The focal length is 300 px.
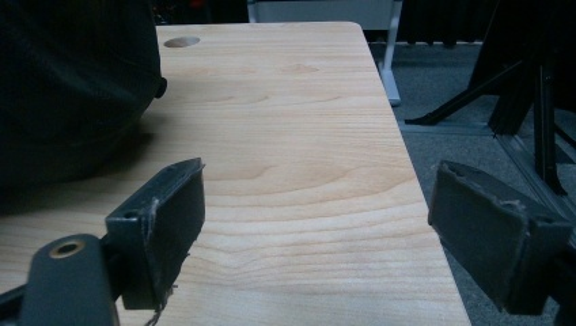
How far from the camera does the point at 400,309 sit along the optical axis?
0.12 metres

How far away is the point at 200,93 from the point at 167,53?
137 mm

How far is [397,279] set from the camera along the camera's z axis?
13.4 centimetres

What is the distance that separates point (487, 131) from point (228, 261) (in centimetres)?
141.6

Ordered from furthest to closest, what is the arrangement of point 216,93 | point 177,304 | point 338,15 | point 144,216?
point 338,15 > point 216,93 > point 177,304 > point 144,216

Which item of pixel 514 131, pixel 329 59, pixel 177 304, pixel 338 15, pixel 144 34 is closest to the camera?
pixel 177 304

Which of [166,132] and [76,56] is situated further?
[166,132]

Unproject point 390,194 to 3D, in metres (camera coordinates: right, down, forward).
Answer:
(0.061, 0.019, 0.174)

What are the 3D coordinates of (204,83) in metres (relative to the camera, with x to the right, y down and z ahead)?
(-0.085, -0.081, 0.302)

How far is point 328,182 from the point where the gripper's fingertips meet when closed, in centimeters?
7.4

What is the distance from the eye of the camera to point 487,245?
0.234 ft

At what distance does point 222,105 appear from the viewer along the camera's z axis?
0.871 feet

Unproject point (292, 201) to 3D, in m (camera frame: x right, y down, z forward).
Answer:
(0.003, 0.023, 0.173)

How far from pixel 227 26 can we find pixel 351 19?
4.325 feet

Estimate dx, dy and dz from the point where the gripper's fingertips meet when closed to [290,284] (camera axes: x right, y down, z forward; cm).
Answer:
(-0.8, 4.9, 2.1)

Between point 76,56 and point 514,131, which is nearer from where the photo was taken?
point 76,56

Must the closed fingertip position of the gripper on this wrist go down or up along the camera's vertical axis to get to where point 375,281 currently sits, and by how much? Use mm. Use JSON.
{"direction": "down", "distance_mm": 47}

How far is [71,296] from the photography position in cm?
4.8

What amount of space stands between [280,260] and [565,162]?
1401 millimetres

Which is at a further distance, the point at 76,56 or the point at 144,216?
the point at 76,56

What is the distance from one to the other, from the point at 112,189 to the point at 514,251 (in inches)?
7.94

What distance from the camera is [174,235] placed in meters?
0.08

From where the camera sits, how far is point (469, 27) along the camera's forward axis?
1928 mm

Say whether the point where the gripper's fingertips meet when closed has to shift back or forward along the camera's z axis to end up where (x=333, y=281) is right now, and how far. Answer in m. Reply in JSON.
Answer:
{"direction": "forward", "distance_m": 0.021}

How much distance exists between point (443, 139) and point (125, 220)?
4.428ft

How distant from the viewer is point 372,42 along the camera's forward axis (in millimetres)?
2060

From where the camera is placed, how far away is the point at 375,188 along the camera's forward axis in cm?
17.9
